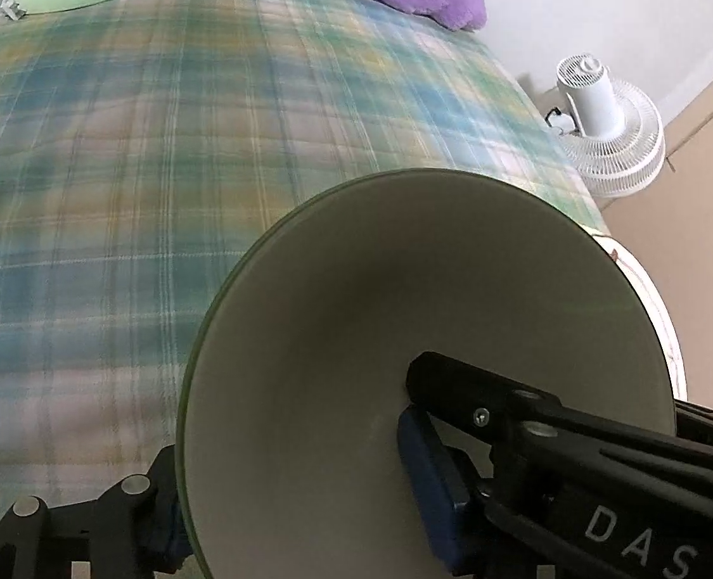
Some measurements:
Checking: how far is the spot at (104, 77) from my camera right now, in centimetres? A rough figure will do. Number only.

20

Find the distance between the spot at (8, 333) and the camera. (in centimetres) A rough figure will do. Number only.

12

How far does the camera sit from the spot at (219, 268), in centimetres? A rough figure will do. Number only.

17

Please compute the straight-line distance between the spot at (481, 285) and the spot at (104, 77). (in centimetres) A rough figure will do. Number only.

26

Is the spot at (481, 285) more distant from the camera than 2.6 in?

Yes

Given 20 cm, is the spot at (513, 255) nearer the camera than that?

Yes

